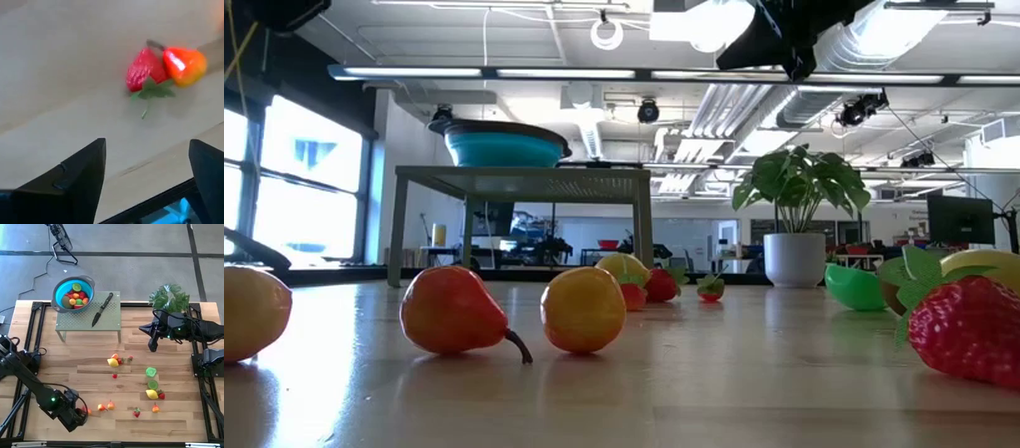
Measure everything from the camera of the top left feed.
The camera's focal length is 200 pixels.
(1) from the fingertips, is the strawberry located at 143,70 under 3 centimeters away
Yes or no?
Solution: no
